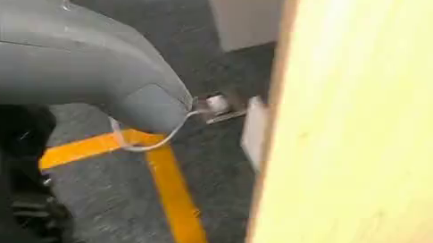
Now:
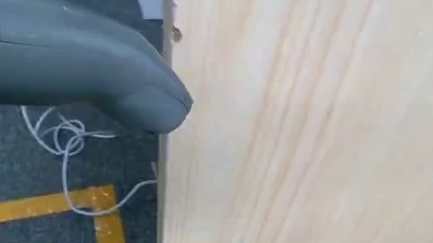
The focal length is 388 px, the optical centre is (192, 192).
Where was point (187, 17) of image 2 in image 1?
out of view
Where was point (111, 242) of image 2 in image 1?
[166, 173]
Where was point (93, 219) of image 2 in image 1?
[145, 154]
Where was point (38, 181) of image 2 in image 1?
[87, 125]
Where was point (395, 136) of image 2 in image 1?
out of view
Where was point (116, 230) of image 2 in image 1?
[169, 163]
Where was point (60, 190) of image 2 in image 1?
[109, 131]
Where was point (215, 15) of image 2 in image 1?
out of view
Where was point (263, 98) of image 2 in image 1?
out of view
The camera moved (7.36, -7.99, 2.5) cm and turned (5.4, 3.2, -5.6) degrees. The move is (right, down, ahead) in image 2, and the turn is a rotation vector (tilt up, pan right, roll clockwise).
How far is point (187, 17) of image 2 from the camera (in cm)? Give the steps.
Same point in image 1: out of view, so can't triangulate
Estimated depth ≈ 14.2 cm
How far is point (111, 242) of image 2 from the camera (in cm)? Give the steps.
Same point in image 1: (166, 173)
Lens distortion: small
Without the rotation = (166, 173) rotated by (-5.4, -3.2, 5.6) degrees = (144, 206)
Disparity in y = 206 - 242 = -36 px
Pixels from centre = 206 - 192 = 14 px
Depth = (focal length · move down - pixels from centre · move ahead) / disparity = (388 · (-7.99) - 14 · 2.5) / (-36) = (-3100.12 - 35) / (-36) = -3135.12 / (-36) = 87.1 cm
